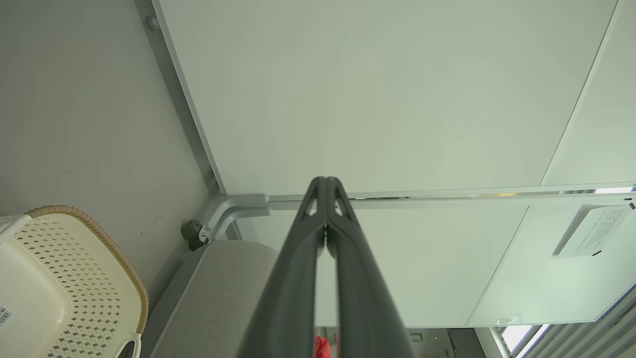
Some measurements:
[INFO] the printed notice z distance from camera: 98.0 cm.
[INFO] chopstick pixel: Not in frame.
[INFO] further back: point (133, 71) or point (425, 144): Point (425, 144).
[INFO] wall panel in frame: Yes.
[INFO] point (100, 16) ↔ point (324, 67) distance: 57.6 cm.
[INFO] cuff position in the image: Not in the image.
